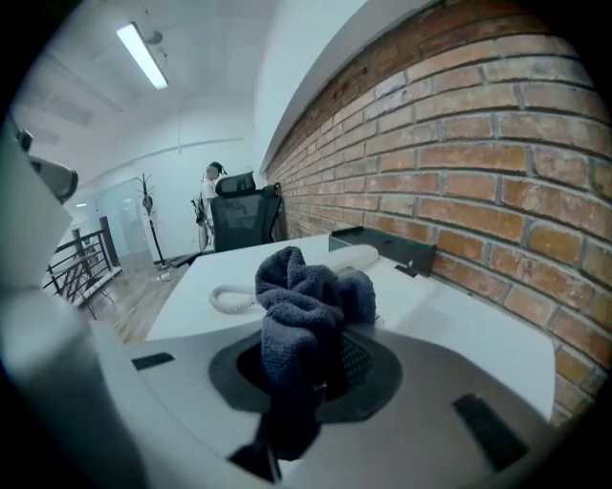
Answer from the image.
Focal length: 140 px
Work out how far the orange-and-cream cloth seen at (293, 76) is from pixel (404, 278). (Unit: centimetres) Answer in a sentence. I don't see an orange-and-cream cloth.
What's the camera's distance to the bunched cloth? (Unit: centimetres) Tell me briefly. 8.2 centimetres or so.
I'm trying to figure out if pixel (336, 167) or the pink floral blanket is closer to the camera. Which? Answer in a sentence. I can't answer that: there isn't a pink floral blanket in the photo.
